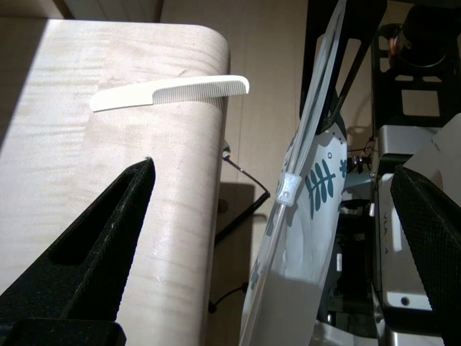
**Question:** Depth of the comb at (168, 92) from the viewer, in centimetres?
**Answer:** Around 34.0cm.

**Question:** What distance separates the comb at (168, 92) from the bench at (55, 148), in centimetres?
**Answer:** Close to 12.7cm.

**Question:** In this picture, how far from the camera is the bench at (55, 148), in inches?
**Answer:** The depth is 12.6in.

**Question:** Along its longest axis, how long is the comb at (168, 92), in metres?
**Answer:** I'd put the comb at (168, 92) at 0.170m.

